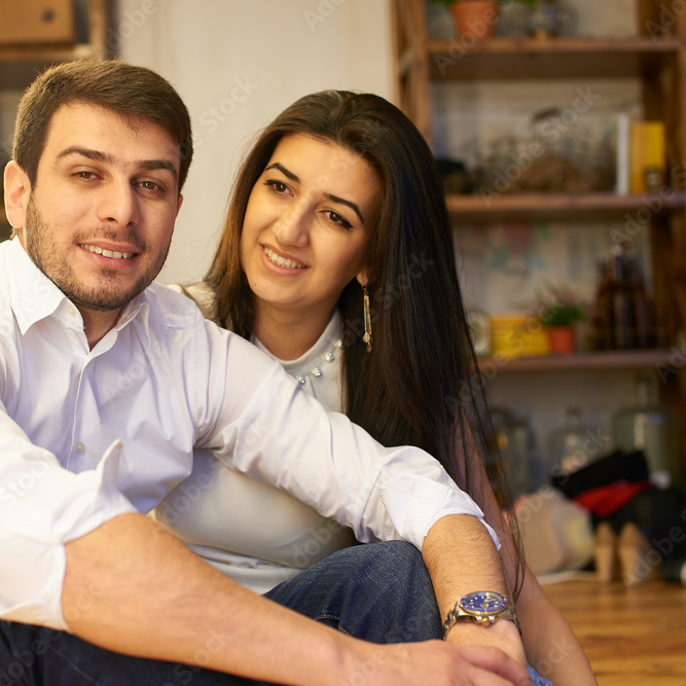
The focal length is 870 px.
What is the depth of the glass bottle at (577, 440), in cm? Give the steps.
Edges: (574, 405), (574, 470)
Actual span: about 23.5 cm
Span in pixels = 470 - 405 = 65 px
Depth = focal length * actual span / span in pixels = 870 * 23.5 / 65 = 314.5 cm
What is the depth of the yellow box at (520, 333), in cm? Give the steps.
Edges: (490, 336), (548, 336)
Actual span: about 19.6 cm
Span in pixels = 548 - 490 = 58 px
Depth = focal length * actual span / span in pixels = 870 * 19.6 / 58 = 294.0 cm
